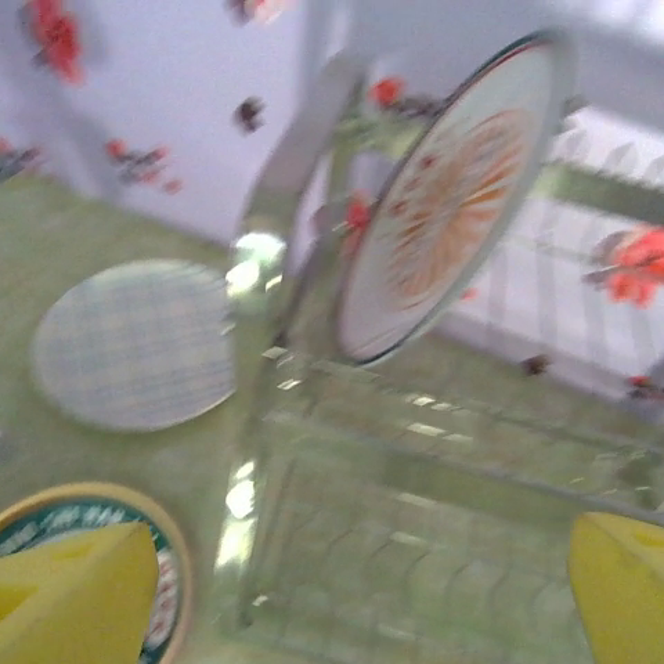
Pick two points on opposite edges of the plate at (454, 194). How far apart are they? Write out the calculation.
Physical size ~ 17.2 cm
Edge pixels: (347, 359), (558, 34)
Size in pixels = sqrt((558 - 347)**2 + (359 - 34)**2) = 387 px
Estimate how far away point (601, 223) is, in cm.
53.5
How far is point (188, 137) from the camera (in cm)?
66.9
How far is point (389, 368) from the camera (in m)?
0.681
